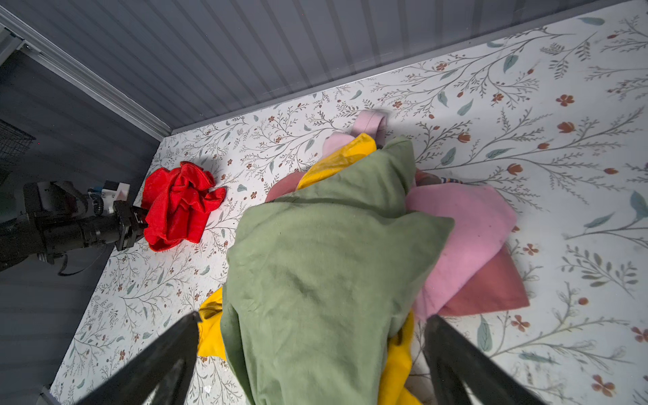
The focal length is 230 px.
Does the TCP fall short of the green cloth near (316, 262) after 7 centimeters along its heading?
yep

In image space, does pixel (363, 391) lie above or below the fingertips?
below

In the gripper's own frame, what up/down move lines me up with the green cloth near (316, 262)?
down by 5.7 centimeters

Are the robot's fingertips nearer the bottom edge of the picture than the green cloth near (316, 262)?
yep

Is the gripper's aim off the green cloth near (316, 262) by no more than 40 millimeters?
nope

